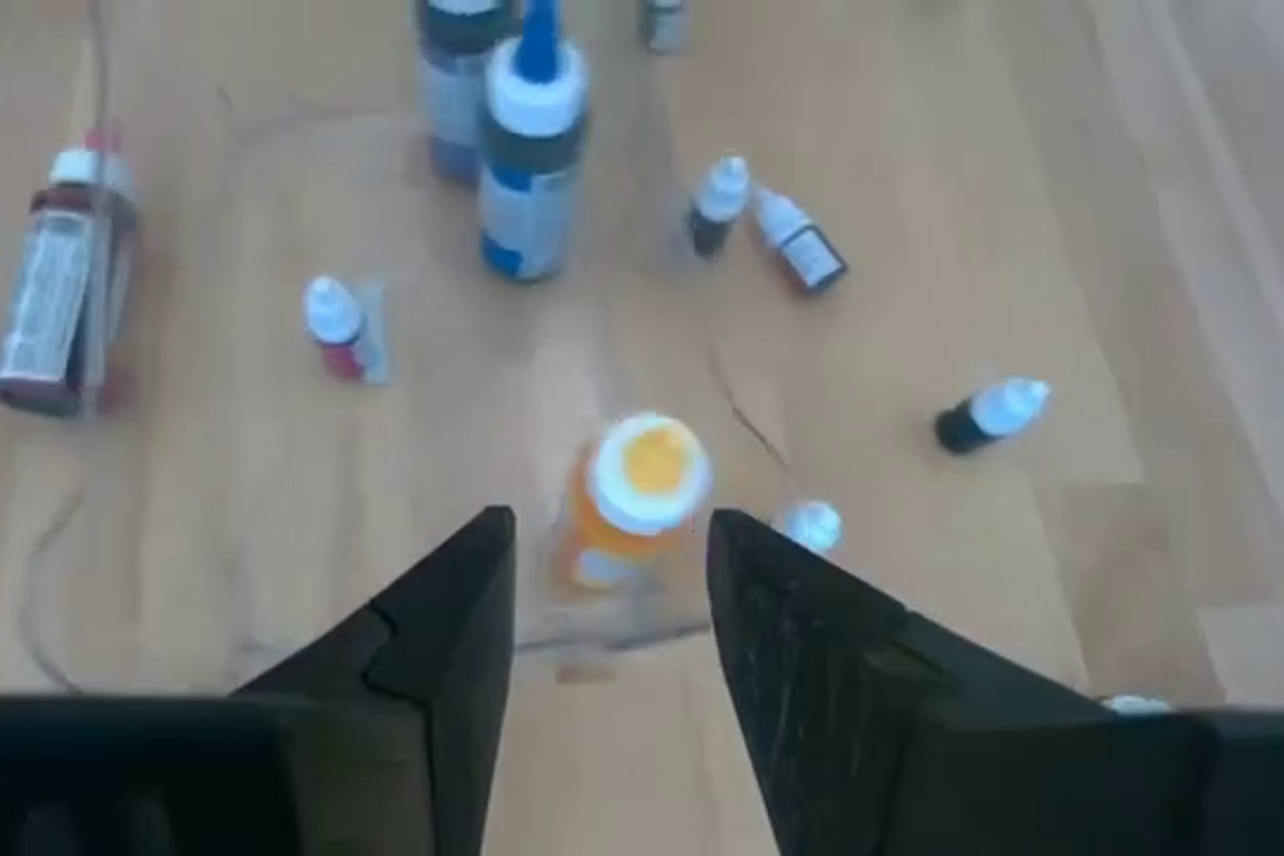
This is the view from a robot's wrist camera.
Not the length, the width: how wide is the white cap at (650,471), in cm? 2.8 centimeters
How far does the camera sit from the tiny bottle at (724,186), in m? 0.285 meters
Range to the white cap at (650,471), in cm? 17.9 centimeters
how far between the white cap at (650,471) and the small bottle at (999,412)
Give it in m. 0.160 meters
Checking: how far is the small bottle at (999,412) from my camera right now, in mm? 266 millimeters
